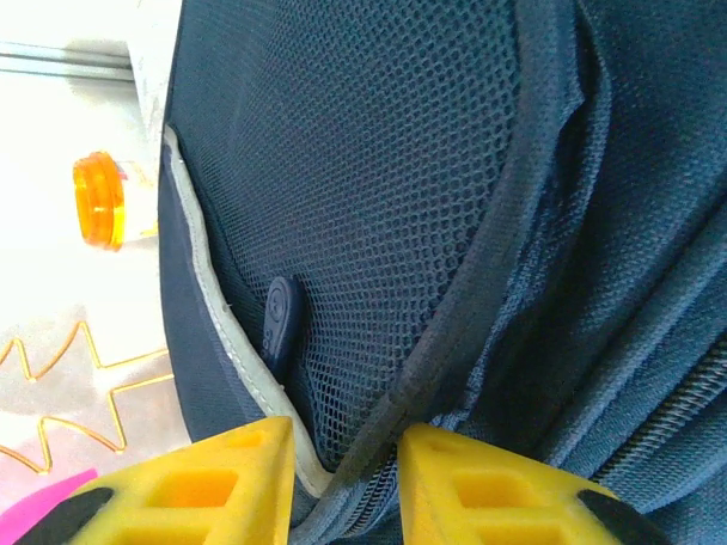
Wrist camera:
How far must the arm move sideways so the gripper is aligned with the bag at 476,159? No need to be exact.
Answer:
Right by 2cm
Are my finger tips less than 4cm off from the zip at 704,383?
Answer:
No
